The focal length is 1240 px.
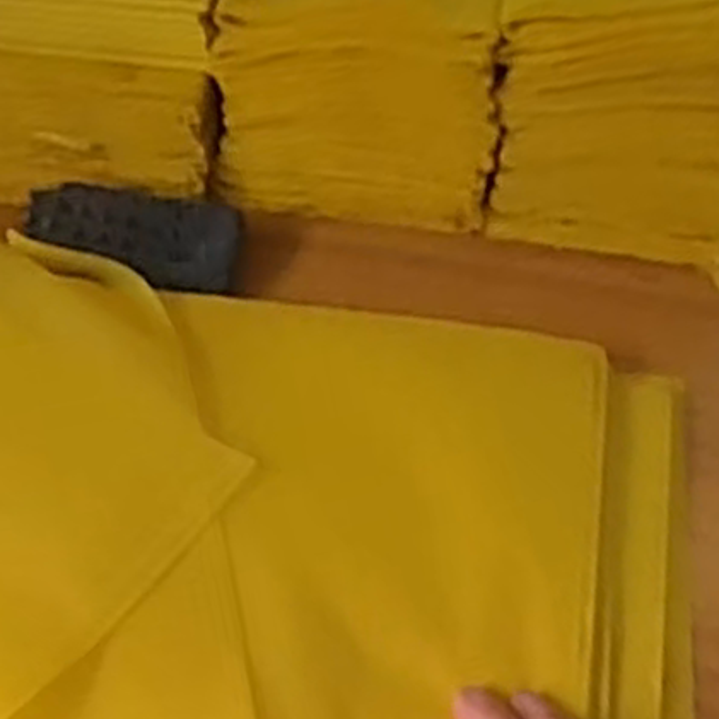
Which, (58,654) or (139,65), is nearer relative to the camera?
(58,654)

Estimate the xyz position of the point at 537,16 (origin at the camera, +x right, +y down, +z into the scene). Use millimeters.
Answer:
(76, -147, 552)

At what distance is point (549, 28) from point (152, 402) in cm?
23.6

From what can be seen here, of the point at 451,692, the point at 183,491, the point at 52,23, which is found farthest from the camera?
the point at 52,23

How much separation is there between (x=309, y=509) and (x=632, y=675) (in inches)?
5.62

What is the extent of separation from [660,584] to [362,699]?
0.134 m

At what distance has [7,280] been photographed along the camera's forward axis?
1.905ft

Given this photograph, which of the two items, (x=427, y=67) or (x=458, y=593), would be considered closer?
(x=458, y=593)

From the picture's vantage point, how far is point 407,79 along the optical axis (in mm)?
571

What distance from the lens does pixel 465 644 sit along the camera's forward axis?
47.8 cm

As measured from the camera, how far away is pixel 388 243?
641mm

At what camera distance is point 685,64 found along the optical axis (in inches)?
21.67

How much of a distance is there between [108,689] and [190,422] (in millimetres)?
127

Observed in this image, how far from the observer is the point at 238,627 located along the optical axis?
1.566 feet

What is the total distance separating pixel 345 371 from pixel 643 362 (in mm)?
141

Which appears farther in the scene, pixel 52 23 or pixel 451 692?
pixel 52 23

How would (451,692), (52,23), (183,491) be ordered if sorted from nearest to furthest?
(451,692) < (183,491) < (52,23)

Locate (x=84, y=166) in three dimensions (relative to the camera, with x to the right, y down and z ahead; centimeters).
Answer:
(-14.2, -9.9, 64.2)

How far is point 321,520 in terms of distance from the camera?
1.669 ft

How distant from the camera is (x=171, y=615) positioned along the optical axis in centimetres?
47.9

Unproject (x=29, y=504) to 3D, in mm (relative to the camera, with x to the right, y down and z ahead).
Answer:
(-136, 60, 506)

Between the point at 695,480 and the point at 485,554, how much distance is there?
0.346 ft

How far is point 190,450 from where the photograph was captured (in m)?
0.528
